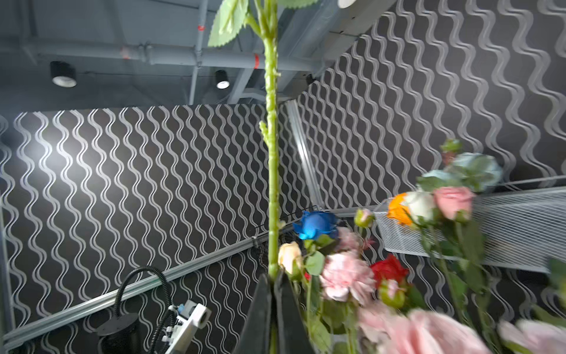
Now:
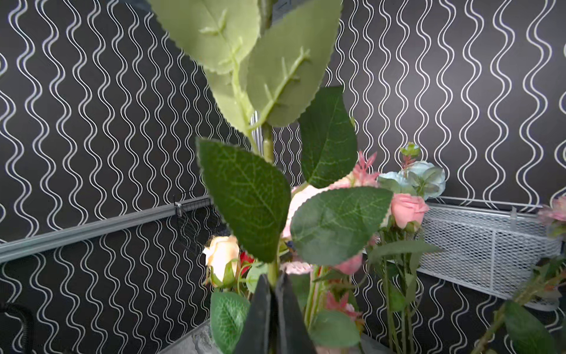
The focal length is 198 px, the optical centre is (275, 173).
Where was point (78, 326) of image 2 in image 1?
[198, 342]
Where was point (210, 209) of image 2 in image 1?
hidden
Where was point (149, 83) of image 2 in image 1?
[224, 150]
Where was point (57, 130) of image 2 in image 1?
[176, 195]
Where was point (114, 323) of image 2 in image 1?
[221, 342]
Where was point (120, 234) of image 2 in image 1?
[217, 266]
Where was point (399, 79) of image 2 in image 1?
[426, 85]
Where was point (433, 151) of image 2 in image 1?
[484, 140]
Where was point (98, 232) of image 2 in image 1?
[204, 263]
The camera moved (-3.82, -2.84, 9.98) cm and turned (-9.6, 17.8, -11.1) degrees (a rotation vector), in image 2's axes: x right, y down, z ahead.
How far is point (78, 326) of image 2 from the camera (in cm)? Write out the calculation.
Match in image 1: (198, 342)
Lens distortion: small, but non-square pixels can throw off triangulation
Depth by eye: about 50.5 cm
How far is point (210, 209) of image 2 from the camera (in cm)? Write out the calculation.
Match in image 1: hidden, so can't triangulate
Depth by eye: about 74.0 cm
